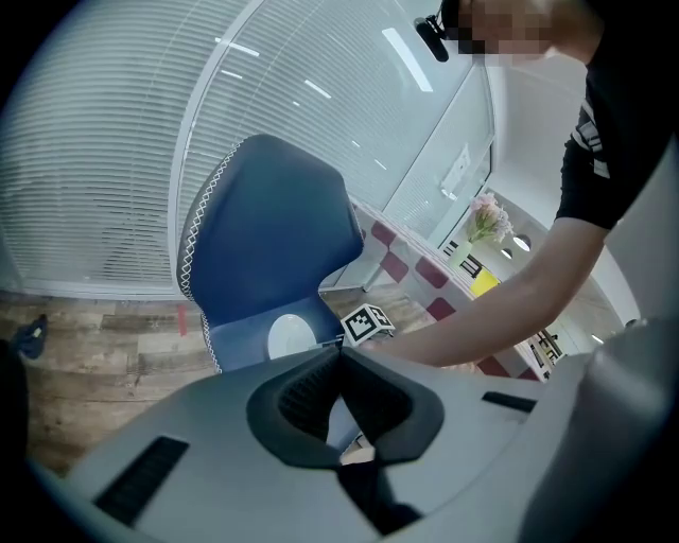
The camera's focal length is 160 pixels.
distance from camera to the spot at pixel (214, 310): 27 centimeters
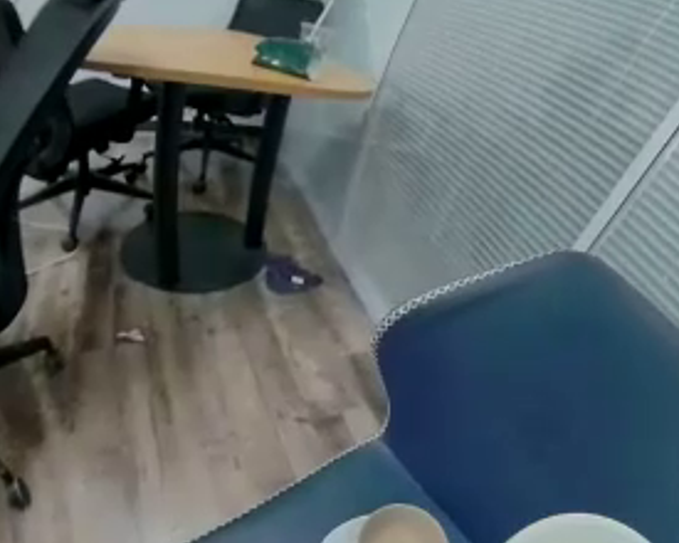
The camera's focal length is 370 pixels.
distance from camera to the blue chair located at (522, 410): 36 centimeters
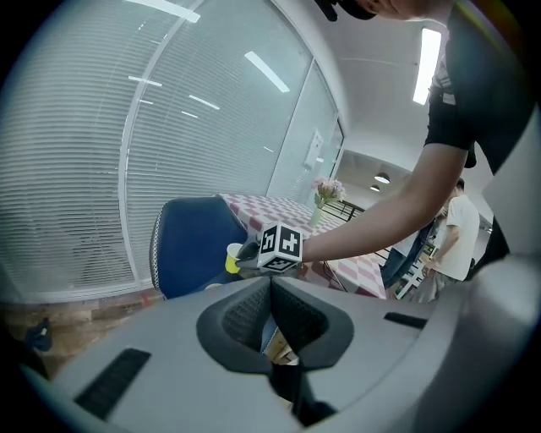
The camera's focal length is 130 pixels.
distance from camera to the spot at pixel (374, 276): 44 centimeters
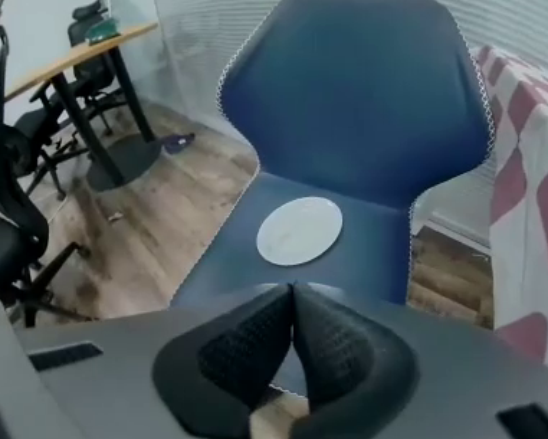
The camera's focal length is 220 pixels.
distance from camera to the spot at pixel (453, 55): 20 centimeters
